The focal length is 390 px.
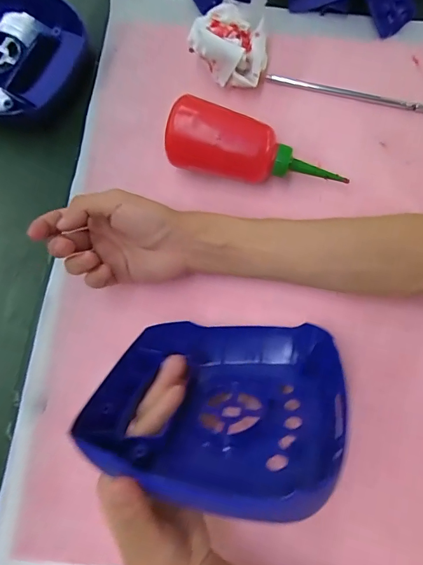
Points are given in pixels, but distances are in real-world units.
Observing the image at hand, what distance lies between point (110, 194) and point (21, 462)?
243mm

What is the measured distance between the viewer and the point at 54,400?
38.4cm

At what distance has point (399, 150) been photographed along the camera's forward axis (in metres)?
0.375

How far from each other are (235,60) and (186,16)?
12.4 centimetres

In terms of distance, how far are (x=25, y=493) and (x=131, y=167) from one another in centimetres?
31.2

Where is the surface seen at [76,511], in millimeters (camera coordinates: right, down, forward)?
(-110, 196, 362)

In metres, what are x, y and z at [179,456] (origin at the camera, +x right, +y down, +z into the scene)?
(-0.017, 0.113, 0.260)

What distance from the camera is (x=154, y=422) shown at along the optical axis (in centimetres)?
27.6

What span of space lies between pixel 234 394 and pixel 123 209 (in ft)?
0.565

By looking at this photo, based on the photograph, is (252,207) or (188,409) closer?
(188,409)

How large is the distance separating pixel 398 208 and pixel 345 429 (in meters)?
0.234

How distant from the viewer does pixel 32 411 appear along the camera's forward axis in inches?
14.86

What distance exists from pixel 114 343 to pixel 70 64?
283mm

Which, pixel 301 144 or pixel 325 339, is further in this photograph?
pixel 301 144

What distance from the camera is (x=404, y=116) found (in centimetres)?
37.9

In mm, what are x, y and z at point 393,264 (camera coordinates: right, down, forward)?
(154, -16, 300)

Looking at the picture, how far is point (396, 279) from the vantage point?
0.304 metres

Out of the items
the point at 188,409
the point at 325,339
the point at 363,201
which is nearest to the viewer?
the point at 188,409

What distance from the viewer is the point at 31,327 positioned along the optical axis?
1.365ft

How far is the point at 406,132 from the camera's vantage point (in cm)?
37.7

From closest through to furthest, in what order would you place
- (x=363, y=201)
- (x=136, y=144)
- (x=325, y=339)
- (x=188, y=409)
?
1. (x=188, y=409)
2. (x=325, y=339)
3. (x=363, y=201)
4. (x=136, y=144)

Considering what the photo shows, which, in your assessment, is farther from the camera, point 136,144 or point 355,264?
point 136,144

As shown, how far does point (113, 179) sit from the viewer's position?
1.366 ft
